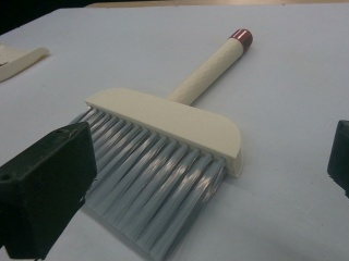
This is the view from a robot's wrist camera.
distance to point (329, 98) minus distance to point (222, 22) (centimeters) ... -17
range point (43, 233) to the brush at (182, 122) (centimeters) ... 12
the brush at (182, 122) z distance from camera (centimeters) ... 17
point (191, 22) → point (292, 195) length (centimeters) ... 33
